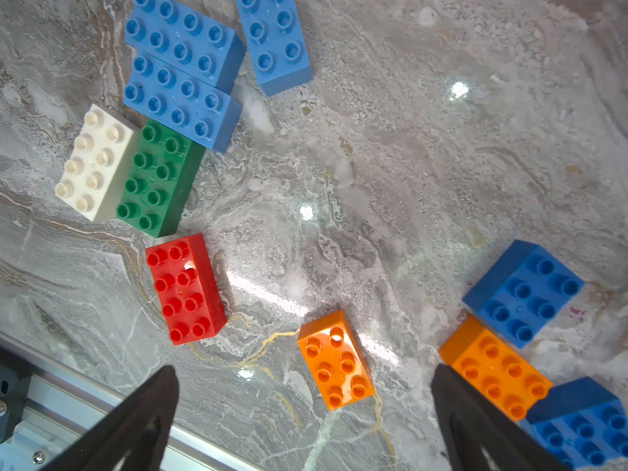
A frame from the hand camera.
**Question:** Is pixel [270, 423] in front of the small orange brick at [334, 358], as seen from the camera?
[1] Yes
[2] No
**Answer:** 2

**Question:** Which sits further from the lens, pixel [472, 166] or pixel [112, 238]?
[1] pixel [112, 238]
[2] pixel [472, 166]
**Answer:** 1

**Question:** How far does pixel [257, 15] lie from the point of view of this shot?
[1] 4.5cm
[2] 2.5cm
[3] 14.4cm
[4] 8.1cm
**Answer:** 3

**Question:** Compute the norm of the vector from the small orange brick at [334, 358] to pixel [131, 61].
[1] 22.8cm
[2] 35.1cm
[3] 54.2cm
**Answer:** 1

